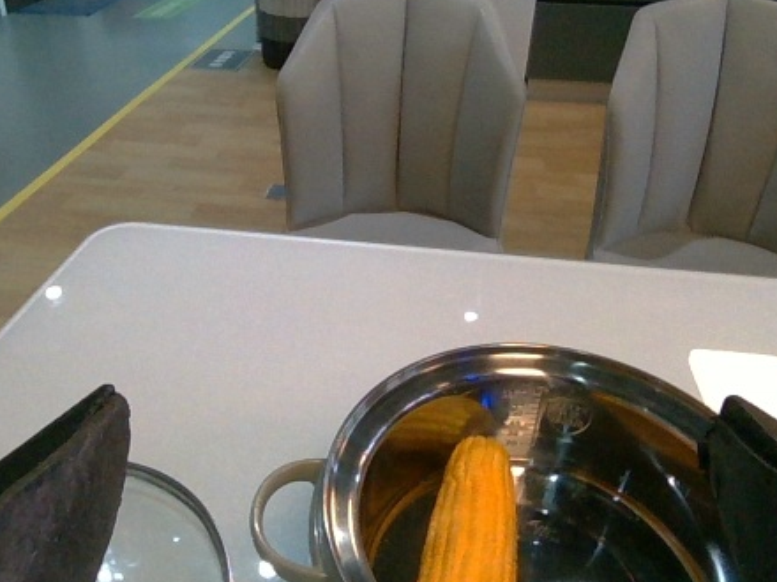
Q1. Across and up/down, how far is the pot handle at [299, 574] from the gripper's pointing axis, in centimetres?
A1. 3.3 cm to the left / 22.7 cm down

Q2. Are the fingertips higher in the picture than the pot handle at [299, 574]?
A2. yes

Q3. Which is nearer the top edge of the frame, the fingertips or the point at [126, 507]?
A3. the fingertips

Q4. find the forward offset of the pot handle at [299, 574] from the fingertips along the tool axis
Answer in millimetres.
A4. 140 mm

